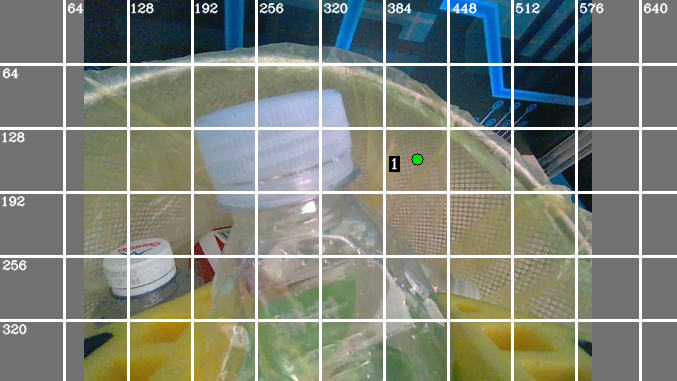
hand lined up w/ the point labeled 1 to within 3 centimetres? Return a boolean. False
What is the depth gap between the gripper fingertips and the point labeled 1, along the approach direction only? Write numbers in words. Eleven centimetres.
